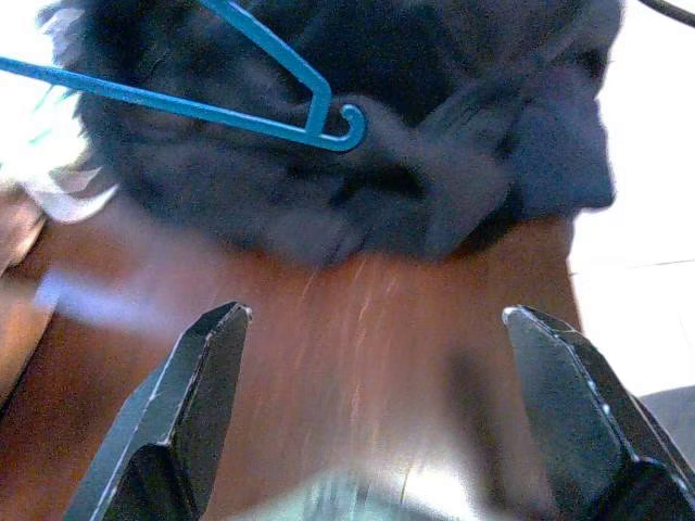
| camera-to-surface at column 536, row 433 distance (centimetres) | 9 |
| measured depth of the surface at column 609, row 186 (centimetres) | 22 |
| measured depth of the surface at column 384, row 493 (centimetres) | 22 |
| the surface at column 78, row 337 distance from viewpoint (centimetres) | 36 |
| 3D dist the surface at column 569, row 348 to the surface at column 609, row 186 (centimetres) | 17 |
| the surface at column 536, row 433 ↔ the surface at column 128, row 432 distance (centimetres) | 8 |
